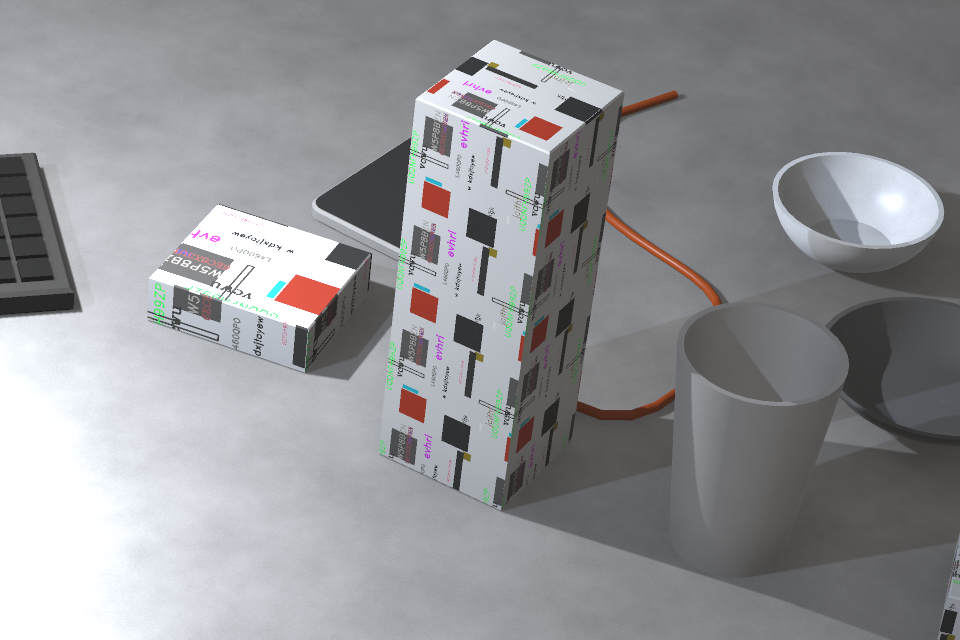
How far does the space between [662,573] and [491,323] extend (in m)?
0.146

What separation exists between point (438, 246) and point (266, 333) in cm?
16.0

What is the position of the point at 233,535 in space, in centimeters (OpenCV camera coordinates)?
(-11.5, 10.1, 141.3)

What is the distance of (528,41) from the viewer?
1808 millimetres

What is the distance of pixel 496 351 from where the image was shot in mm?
1400

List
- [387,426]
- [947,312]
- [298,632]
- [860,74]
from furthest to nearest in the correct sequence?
[860,74], [947,312], [387,426], [298,632]

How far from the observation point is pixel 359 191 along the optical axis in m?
1.644

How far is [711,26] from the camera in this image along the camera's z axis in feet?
6.054

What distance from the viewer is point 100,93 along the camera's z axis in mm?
1712

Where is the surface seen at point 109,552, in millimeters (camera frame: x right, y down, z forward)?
(-171, 107, 1394)

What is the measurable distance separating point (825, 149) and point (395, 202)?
0.884ft

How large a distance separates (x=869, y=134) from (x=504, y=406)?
1.431 feet

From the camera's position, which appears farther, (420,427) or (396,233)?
(396,233)

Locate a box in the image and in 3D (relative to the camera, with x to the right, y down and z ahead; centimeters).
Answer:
(259, 287), at (-11.2, -1.6, 152.8)

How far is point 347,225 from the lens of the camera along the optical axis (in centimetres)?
161.8

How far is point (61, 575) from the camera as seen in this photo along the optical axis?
137.8 cm

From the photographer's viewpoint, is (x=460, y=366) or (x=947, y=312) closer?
(x=460, y=366)

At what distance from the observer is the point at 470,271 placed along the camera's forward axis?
1385mm
